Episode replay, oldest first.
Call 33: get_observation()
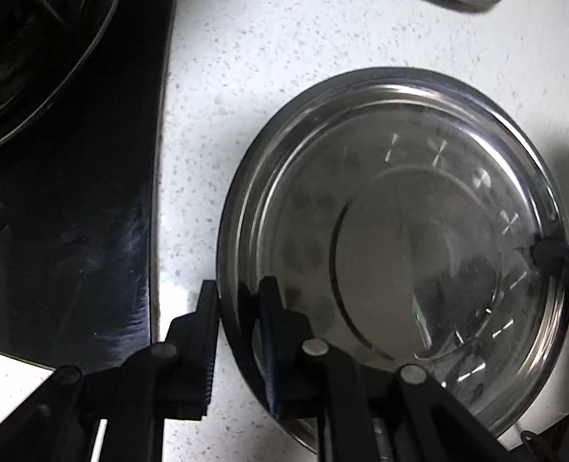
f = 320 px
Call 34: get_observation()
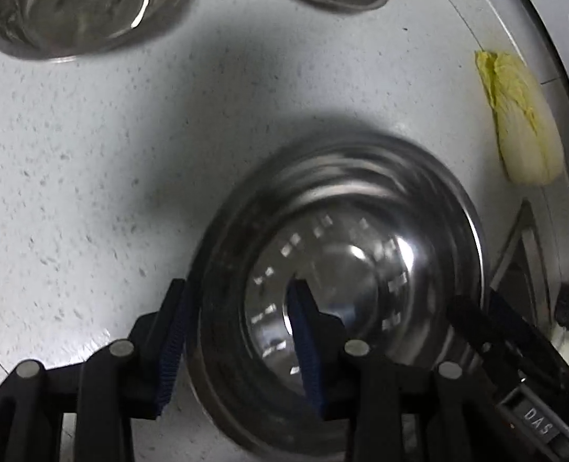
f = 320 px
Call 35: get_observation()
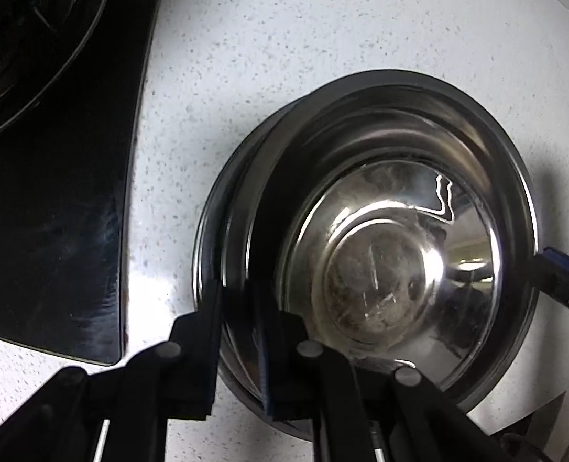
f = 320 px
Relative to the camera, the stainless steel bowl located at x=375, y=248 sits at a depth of 15.3 centimeters.
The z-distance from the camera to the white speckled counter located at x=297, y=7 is 17.1 centimeters.
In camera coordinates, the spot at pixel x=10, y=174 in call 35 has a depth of 13.4 centimeters.
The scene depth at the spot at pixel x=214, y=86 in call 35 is 16.0 centimeters.
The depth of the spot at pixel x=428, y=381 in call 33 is 7.0 centimeters.
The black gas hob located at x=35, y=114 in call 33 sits 12.8 centimeters from the camera.
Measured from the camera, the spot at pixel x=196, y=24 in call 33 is 15.4 centimeters away.
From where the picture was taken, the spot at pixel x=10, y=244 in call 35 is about 13.4 centimeters away.
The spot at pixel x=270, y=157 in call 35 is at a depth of 11.2 centimeters.
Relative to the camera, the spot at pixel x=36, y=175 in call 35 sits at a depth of 13.8 centimeters.
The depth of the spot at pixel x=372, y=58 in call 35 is 17.9 centimeters.
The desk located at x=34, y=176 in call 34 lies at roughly 12.8 centimeters from the camera.
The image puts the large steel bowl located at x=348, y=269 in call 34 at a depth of 18.2 centimeters.
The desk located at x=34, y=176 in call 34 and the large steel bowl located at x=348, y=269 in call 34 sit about 18.2 centimeters from each other.
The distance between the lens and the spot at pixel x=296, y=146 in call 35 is 11.7 centimeters.
